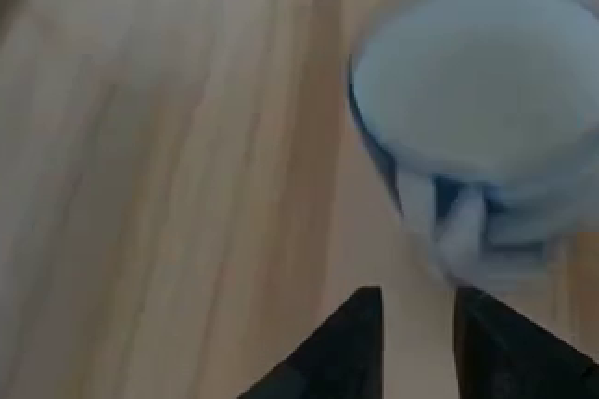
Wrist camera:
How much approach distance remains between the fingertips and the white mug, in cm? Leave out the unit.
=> 7.0
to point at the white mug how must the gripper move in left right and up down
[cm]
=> right by 3.3, up by 1.4
